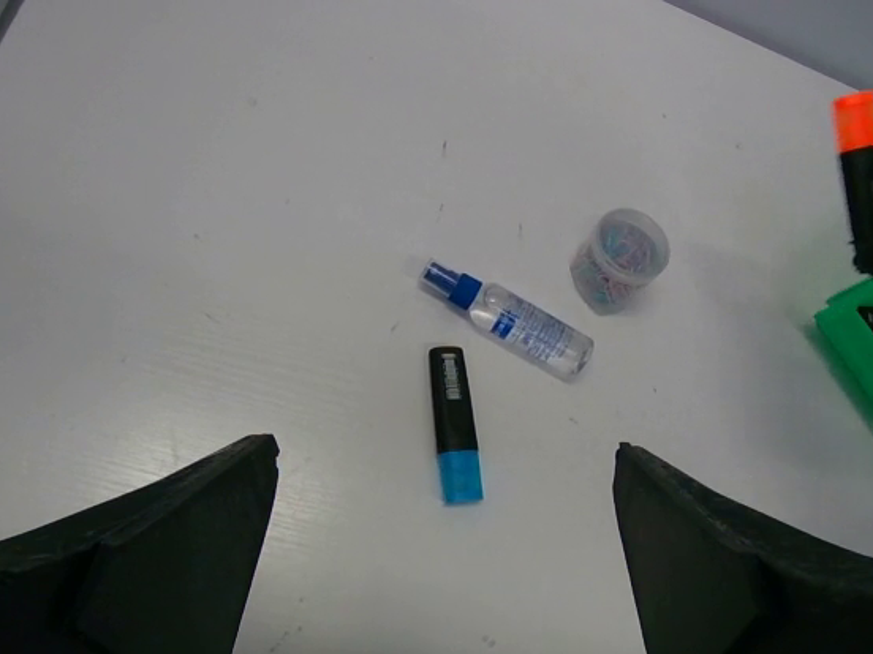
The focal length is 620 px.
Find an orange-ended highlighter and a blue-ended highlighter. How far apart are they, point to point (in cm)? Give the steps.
Orange-ended highlighter: pixel (857, 117), depth ≈ 35.2 cm
Blue-ended highlighter: pixel (446, 367), depth ≈ 41.3 cm
Offset in the image plane ≈ 27.7 cm
Depth offset = 41.3 − 35.2 = 6.1 cm
Distance = √(offset in the image plane² + depth offset²) = √(27.7² + 6.1²) = 28.4 cm
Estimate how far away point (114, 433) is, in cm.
35.2
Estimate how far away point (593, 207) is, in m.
0.506
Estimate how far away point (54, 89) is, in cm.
39.7
